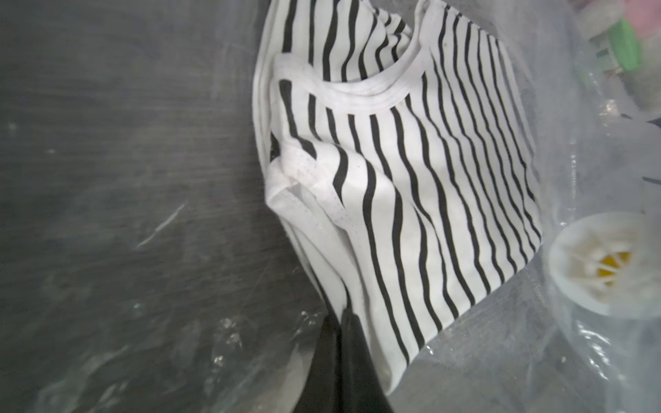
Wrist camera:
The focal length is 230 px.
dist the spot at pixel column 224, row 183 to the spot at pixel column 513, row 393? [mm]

About 247 mm apart.

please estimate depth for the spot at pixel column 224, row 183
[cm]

Close to 10.7 cm.

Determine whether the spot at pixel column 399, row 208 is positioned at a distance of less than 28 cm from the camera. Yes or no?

Yes.

